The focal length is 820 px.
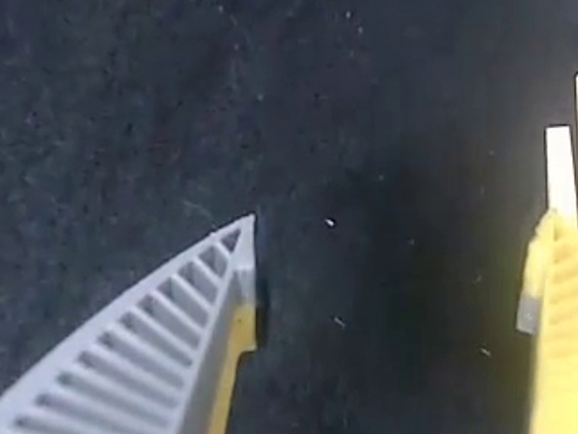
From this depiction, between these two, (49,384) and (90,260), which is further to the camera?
(90,260)

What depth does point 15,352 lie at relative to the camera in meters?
0.169

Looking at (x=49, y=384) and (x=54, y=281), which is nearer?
(x=49, y=384)

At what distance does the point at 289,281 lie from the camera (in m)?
0.166

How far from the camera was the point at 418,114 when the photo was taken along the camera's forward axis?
0.534ft

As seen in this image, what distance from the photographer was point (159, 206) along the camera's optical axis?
166 millimetres

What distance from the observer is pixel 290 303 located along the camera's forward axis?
166 mm

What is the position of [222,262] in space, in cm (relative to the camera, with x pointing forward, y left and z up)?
(12.4, 1.0, -0.7)

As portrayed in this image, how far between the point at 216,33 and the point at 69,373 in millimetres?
84

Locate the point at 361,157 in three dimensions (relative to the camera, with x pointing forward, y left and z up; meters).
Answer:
(0.164, -0.014, 0.012)

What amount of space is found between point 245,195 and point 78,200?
0.033m

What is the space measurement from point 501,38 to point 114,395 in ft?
0.345

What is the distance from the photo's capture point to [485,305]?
0.165 meters

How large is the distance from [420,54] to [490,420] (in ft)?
0.244

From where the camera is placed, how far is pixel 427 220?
0.164 m

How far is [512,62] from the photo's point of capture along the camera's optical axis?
0.161 meters

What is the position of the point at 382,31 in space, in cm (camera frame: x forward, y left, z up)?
(16.2, -1.9, 3.7)

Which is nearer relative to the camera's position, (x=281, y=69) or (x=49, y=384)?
(x=49, y=384)

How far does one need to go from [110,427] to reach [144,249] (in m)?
0.076

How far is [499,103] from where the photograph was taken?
0.162 m

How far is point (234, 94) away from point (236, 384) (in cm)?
5.7
